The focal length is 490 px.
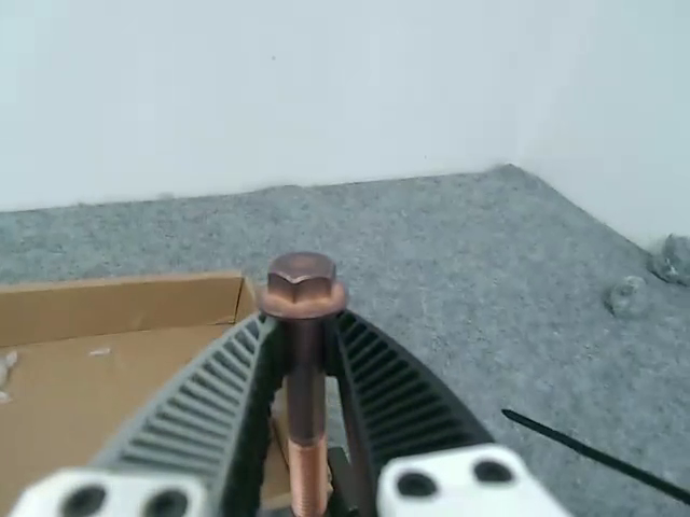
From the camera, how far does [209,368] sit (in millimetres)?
100

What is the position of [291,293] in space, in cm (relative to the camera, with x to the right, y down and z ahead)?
(-1.0, 0.8, 11.4)

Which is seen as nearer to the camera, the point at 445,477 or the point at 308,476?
the point at 445,477

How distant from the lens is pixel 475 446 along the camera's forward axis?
80 mm

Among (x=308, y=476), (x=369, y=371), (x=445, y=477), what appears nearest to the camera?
(x=445, y=477)

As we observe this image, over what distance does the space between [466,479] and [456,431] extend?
1.2cm

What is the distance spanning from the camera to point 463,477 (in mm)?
72

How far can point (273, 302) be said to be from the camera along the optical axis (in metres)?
0.116

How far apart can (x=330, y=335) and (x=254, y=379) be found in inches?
0.99

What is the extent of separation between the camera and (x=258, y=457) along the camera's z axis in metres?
0.093

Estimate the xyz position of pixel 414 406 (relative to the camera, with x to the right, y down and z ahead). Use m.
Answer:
(0.014, 0.027, 0.090)

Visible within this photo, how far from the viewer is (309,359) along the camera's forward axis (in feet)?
0.390

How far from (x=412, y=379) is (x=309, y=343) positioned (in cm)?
3.0

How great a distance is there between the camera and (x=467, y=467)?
0.242 feet

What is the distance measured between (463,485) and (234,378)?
4.7cm

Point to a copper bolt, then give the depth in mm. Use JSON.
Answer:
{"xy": [305, 290], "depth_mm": 114}

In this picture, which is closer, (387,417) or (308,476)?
(387,417)

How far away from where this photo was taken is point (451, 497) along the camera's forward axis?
6.9cm
